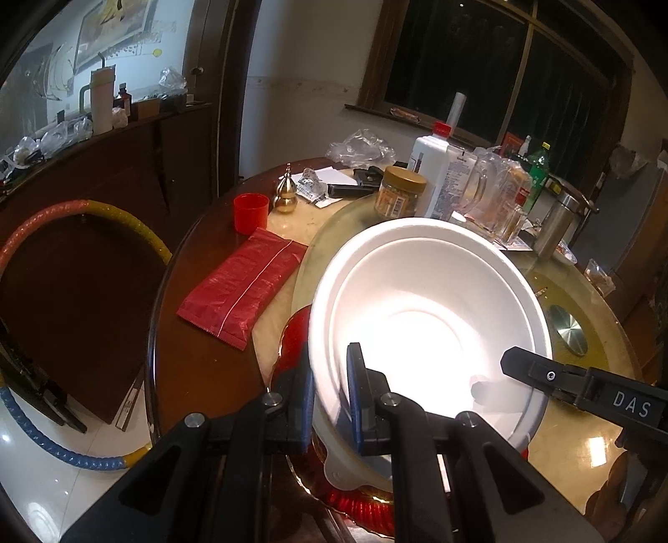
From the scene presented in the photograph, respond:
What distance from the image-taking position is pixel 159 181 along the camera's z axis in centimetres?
86.3

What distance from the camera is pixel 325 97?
1.266 m

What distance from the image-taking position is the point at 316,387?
0.093 m

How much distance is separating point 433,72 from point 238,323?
5.687 ft

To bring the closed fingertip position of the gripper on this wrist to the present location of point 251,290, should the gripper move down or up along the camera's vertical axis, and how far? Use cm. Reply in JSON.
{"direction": "up", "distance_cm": 2.6}

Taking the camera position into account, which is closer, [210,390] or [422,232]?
[422,232]

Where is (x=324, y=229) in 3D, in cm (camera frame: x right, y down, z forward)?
(-1.1, -8.3, 39.2)

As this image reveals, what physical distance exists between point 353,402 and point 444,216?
0.348m

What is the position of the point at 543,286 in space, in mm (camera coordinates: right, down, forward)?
(428, 8, 387)

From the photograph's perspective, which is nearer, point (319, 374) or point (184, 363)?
point (319, 374)

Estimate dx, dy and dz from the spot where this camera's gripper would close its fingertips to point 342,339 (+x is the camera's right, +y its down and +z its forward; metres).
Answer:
(0.006, -0.005, 0.002)

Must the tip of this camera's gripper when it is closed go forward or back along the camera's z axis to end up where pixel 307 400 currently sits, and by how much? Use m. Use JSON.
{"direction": "back", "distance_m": 0.051}

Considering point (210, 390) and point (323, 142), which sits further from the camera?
point (323, 142)

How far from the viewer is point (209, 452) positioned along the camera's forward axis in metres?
0.057

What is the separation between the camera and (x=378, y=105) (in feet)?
4.218

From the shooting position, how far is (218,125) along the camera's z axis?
1.142 m

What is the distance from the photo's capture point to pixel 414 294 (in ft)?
0.549

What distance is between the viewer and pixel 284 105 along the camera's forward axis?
1.351 metres

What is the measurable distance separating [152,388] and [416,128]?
1635mm

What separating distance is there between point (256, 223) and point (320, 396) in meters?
0.306

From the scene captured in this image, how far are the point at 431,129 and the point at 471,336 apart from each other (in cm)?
151.2

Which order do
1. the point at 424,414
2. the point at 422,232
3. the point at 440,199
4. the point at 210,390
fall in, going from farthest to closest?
the point at 440,199, the point at 210,390, the point at 422,232, the point at 424,414

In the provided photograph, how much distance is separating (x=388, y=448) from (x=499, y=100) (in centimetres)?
184.6

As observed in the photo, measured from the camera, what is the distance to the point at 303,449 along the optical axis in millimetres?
64

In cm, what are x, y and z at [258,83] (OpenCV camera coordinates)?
(-47.3, -130.3, 125.8)

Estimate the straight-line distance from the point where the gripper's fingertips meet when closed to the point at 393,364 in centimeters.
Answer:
4.3

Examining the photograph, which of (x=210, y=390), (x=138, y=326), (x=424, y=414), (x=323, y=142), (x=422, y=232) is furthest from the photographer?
(x=323, y=142)
